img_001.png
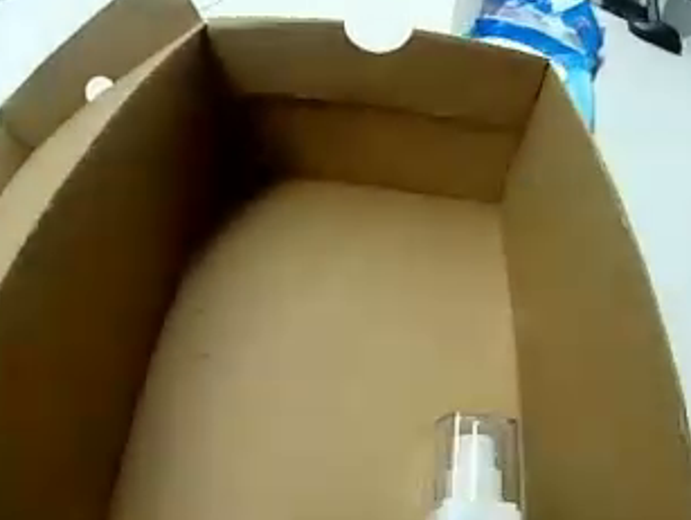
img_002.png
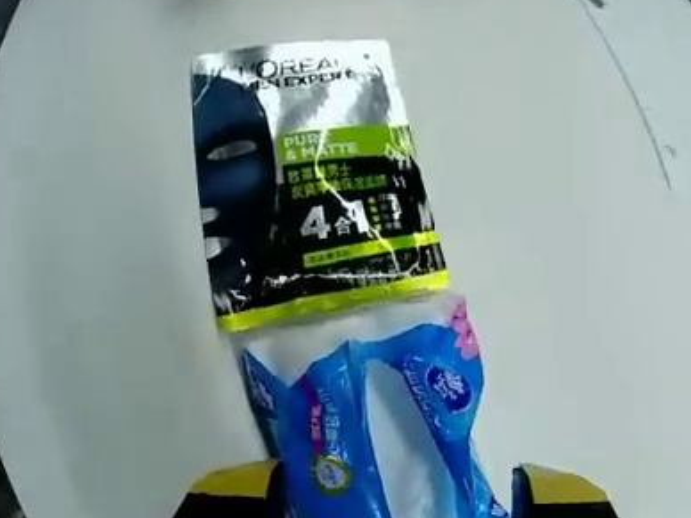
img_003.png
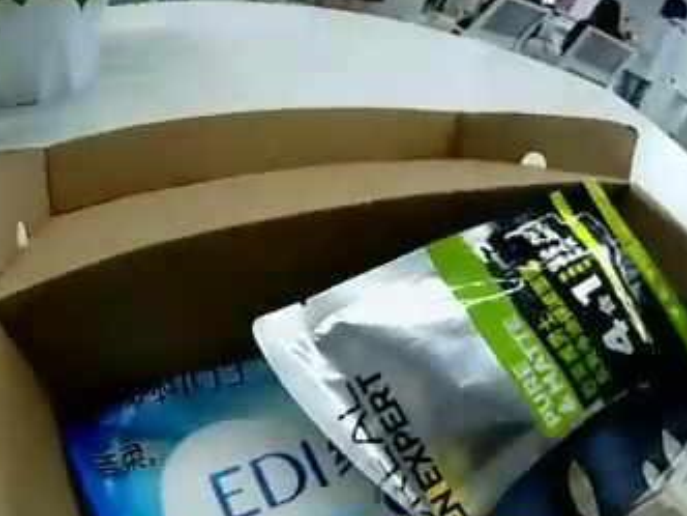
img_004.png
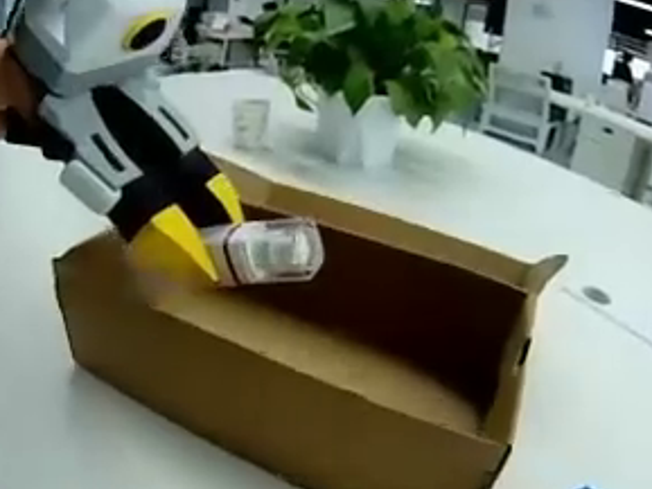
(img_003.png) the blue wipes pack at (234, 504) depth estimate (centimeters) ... 11.5
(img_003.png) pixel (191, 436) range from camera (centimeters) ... 12.8
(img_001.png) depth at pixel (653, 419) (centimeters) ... 8.5
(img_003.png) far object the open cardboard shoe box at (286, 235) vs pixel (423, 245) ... pixel (423, 245)
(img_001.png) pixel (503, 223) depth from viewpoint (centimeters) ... 22.7
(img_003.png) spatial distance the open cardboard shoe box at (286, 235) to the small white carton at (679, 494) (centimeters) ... 14.9
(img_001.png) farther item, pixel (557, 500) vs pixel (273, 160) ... pixel (273, 160)
